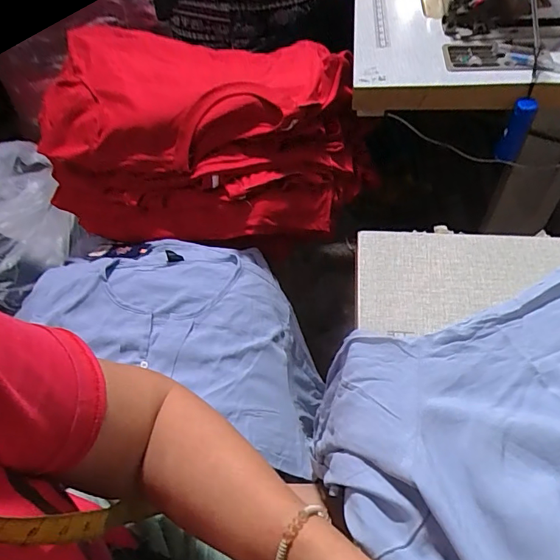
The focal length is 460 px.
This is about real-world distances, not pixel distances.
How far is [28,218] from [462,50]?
104.2 centimetres

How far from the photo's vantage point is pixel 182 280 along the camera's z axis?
707mm

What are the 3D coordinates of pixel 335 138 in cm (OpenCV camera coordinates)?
(9.0, -23.1, 74.7)

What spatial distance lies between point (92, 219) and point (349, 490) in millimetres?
680

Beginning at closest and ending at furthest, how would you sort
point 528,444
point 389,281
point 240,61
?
point 528,444 < point 389,281 < point 240,61

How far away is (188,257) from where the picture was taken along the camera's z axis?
0.746 meters

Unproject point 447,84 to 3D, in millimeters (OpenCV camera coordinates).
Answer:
(240, -279, 653)

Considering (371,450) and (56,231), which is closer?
(371,450)

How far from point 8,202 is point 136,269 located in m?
0.654

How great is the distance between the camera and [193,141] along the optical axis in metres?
0.714

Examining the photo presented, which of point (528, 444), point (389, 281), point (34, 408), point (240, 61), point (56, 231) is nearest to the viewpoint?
point (34, 408)

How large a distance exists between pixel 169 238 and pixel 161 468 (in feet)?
1.687

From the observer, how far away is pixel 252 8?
0.976 m

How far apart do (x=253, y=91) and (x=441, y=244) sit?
40.9cm

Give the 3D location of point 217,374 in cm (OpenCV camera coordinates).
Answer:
(-8.7, 13.2, 63.9)

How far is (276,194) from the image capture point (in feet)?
2.371

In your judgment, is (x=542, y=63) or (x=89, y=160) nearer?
(x=542, y=63)

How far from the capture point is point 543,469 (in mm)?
301

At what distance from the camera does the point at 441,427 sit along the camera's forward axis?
32.0 centimetres

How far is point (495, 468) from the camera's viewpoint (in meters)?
0.297

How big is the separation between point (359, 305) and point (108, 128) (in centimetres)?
53.1

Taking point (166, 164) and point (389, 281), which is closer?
point (389, 281)

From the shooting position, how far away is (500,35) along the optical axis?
705 mm
